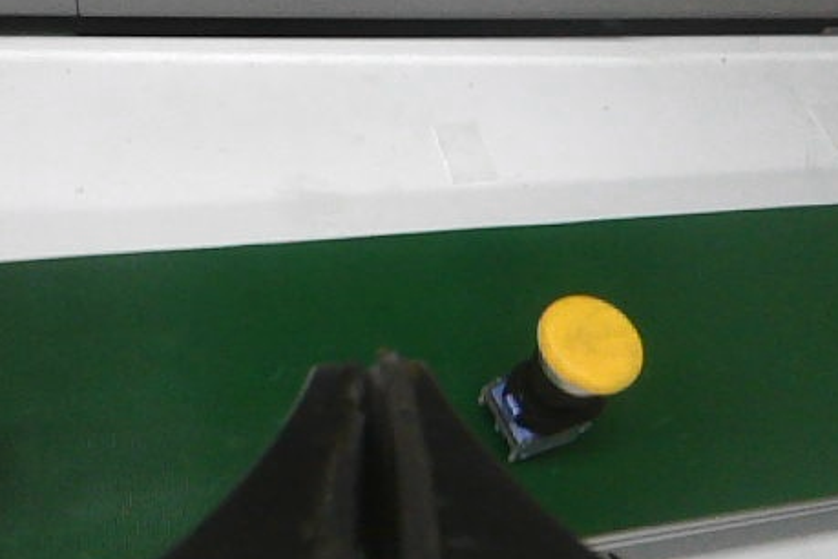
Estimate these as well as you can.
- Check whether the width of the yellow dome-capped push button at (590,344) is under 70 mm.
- yes
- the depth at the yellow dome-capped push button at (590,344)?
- I'd estimate 307 mm.
